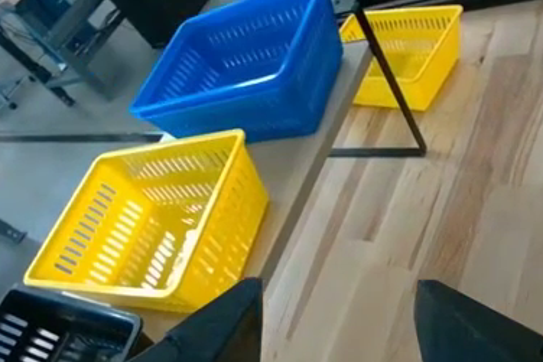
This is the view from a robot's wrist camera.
Moving the black basket at x=57, y=339 over to the yellow basket at x=146, y=250 requires a horizontal shift in the frame to the right.
The blue basket at x=259, y=49, when compared with the yellow basket at x=146, y=250 in the photo, sits on the right.
Vertical direction of the black basket at x=57, y=339 from the yellow basket at x=146, y=250 in the frame: down
Looking at the image, the blue basket at x=259, y=49 is positioned relative to the black basket at x=57, y=339 in this vertical direction: up.
